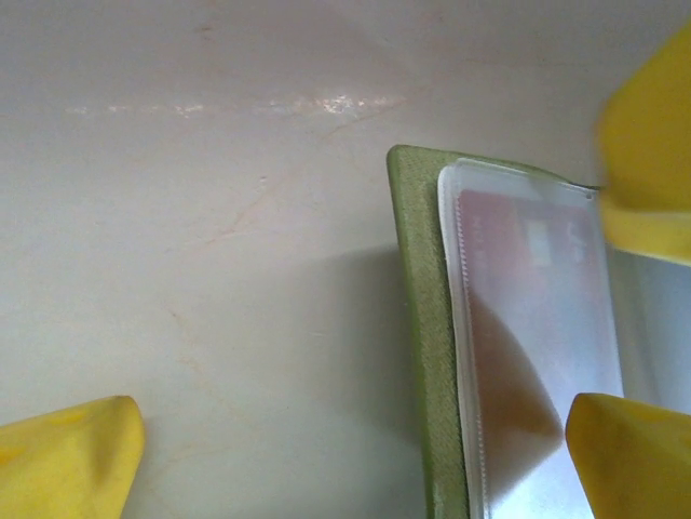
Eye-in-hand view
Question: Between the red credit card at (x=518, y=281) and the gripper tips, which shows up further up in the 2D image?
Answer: The red credit card at (x=518, y=281).

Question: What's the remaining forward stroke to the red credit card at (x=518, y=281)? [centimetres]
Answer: 3.1 centimetres.

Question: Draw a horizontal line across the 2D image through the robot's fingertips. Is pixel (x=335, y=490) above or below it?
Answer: Below.

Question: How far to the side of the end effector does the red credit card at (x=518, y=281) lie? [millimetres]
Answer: Right: 45 millimetres.

